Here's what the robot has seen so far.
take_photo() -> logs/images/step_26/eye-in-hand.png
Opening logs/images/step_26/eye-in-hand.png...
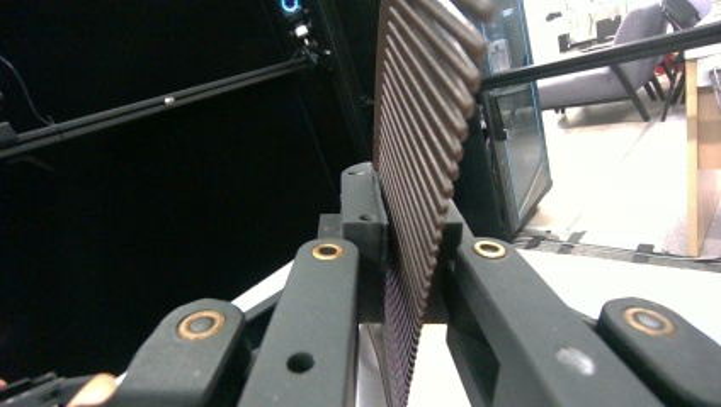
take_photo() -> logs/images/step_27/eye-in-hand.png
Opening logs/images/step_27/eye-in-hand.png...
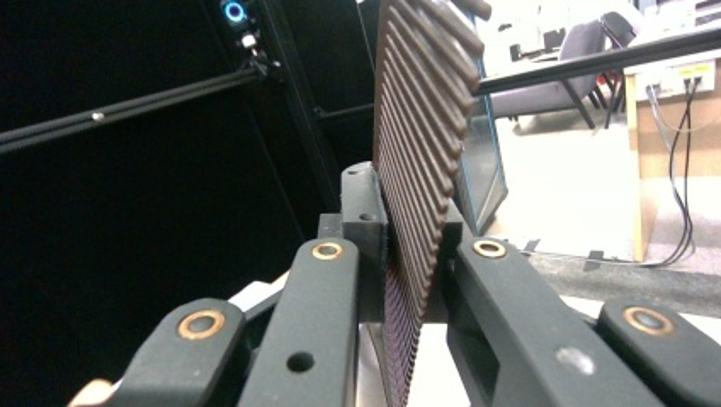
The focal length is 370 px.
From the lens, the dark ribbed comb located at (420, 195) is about 0.07 m away.
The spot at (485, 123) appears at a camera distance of 1.89 m.
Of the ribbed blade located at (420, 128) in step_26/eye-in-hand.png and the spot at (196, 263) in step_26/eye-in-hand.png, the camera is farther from the spot at (196, 263) in step_26/eye-in-hand.png.
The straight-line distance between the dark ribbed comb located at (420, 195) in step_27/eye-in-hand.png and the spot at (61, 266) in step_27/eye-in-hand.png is 1.22 m.
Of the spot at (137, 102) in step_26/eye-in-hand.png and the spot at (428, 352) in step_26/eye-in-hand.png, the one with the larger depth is the spot at (137, 102) in step_26/eye-in-hand.png.
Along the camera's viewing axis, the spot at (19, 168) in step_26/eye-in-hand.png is 0.92 m out.
